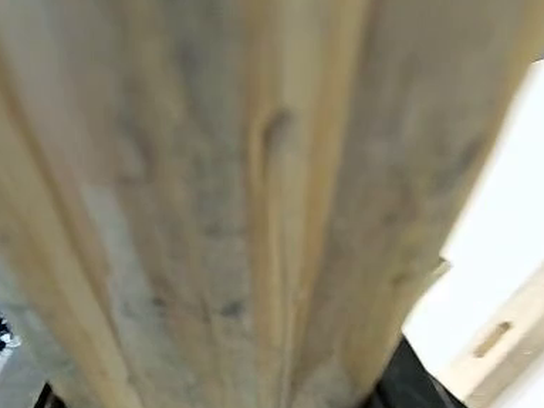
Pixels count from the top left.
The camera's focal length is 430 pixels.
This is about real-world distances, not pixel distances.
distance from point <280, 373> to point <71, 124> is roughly 3.9 centimeters
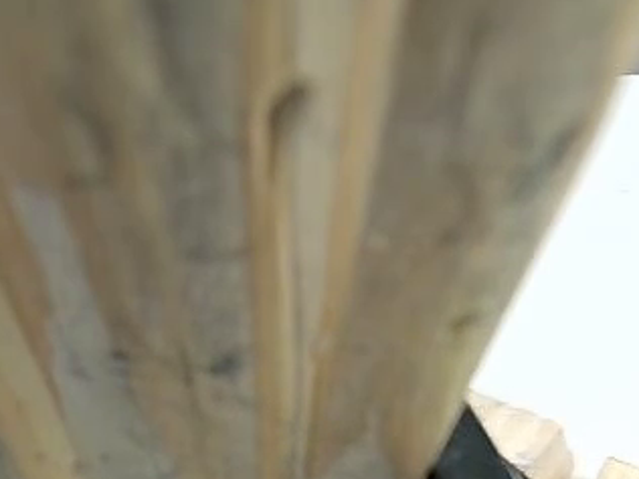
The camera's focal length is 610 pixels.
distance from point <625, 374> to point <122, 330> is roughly 25.4 centimeters
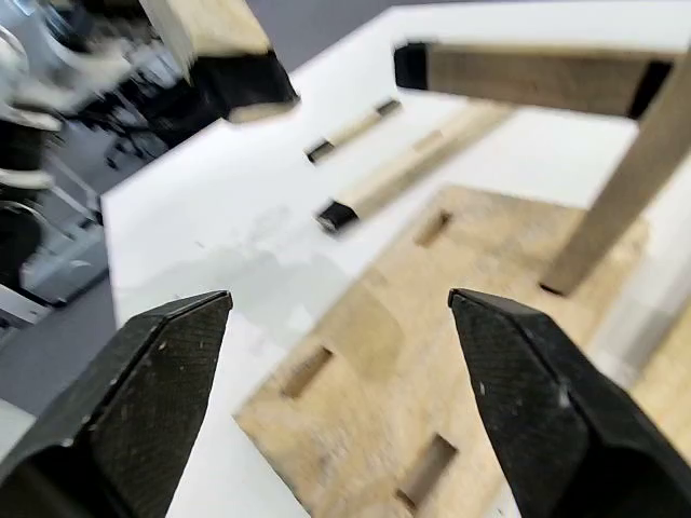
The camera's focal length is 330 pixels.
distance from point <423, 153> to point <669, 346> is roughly 23.5 centimeters
